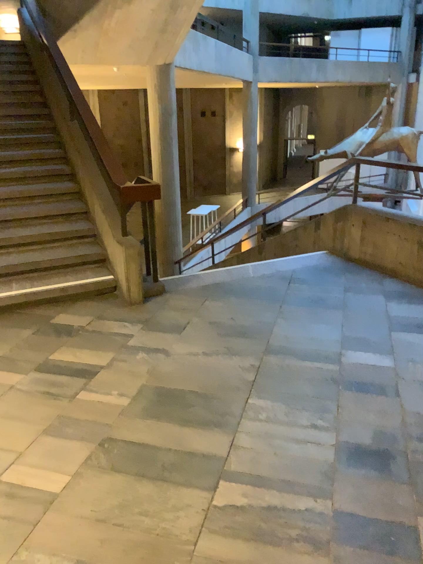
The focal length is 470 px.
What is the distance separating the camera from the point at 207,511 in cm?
178

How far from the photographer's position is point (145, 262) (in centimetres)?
386

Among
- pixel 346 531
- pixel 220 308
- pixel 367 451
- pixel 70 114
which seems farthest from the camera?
pixel 70 114

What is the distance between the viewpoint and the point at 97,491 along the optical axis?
1878 mm

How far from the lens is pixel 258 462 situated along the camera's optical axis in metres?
2.01

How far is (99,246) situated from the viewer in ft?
13.5

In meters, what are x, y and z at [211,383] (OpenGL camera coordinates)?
(0.01, -0.60, -2.62)

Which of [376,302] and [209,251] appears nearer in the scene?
[376,302]

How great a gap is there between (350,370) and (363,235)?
205 cm

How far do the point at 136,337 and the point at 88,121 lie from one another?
7.55 ft

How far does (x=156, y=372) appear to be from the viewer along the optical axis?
2.74 meters

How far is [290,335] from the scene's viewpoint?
3.12 m

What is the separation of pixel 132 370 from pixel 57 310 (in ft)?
3.68

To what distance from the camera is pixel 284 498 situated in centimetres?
182

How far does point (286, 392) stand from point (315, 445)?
43cm

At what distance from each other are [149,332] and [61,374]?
693mm

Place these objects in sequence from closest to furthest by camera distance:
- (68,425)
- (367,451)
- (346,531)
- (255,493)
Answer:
(346,531)
(255,493)
(367,451)
(68,425)

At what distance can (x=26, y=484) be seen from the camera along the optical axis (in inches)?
75.7

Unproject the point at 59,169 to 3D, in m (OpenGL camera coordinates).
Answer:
(-1.57, 1.10, -4.85)

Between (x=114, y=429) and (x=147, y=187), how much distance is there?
191cm

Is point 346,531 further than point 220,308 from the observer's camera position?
No

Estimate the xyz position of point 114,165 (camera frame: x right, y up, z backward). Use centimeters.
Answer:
(-76, 87, -369)

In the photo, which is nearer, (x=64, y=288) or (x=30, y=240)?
(x=64, y=288)
